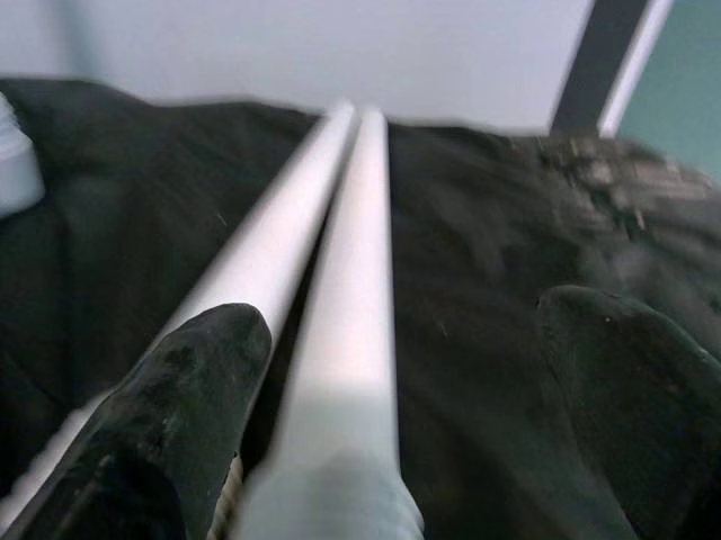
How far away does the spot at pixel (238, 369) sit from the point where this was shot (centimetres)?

The depth is 8.4 cm.

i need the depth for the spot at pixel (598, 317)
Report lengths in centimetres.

It's roughly 8.0 cm from the lens.

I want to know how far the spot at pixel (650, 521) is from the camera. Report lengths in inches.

Its depth is about 2.6 in.

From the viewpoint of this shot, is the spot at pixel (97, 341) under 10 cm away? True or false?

False

